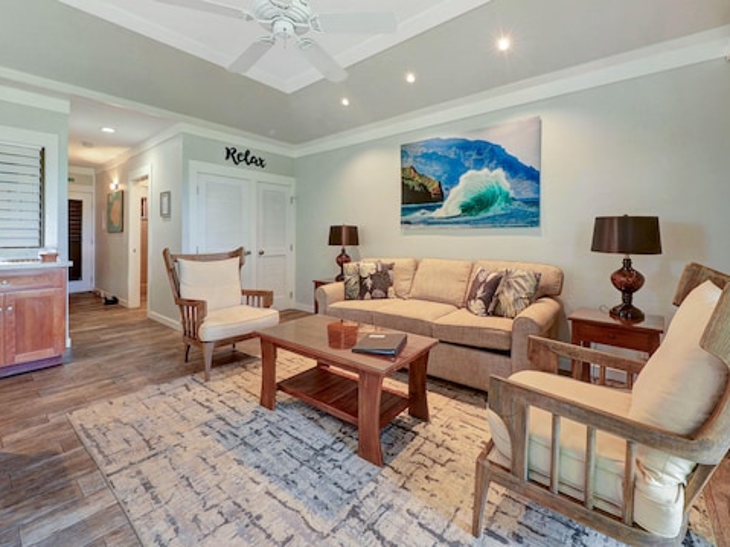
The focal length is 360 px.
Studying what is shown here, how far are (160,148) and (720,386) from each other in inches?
219

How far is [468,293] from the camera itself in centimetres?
323

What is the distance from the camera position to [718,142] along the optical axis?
2.39 m

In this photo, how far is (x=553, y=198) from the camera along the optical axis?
122 inches

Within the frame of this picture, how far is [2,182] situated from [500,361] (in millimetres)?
4457

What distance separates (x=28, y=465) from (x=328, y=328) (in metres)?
1.64

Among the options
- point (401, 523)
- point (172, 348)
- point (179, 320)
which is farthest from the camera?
point (179, 320)

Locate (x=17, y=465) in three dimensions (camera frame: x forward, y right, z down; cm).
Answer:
(184, -170, 94)

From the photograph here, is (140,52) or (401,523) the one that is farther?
(140,52)

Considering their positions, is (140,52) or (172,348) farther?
(172,348)

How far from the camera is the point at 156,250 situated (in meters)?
4.88

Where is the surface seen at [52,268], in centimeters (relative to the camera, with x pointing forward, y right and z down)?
(320, -267, -4)

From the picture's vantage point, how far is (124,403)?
8.23 feet

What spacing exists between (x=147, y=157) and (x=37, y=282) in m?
2.60

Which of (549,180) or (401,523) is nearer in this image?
(401,523)

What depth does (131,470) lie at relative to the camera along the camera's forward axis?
5.90 ft

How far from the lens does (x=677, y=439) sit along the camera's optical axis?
35.5 inches

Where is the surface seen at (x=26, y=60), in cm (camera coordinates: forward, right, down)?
(304, -273, -173)

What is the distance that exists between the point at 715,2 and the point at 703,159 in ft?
3.12

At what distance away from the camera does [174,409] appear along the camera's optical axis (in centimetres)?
241

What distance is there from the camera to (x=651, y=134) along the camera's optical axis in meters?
2.63

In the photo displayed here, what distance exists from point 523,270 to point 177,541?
2796mm

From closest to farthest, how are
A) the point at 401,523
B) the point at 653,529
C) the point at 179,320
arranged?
the point at 653,529 → the point at 401,523 → the point at 179,320
